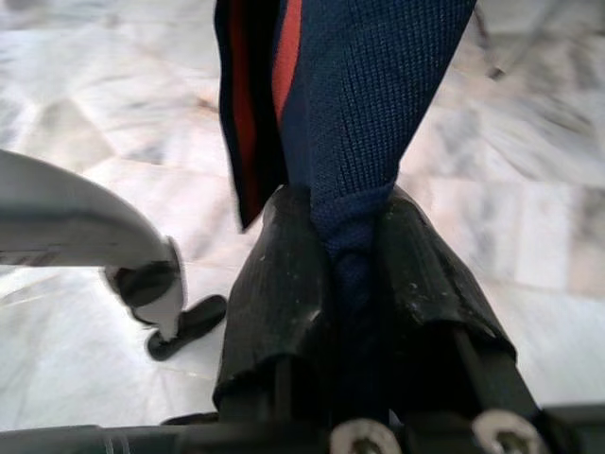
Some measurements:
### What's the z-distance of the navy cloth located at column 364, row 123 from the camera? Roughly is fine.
Approximately 6 centimetres.

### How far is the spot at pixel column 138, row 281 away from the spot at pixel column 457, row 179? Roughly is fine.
My estimate is 81 centimetres.

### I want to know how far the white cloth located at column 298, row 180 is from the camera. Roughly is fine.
This photo doesn't show any white cloth.

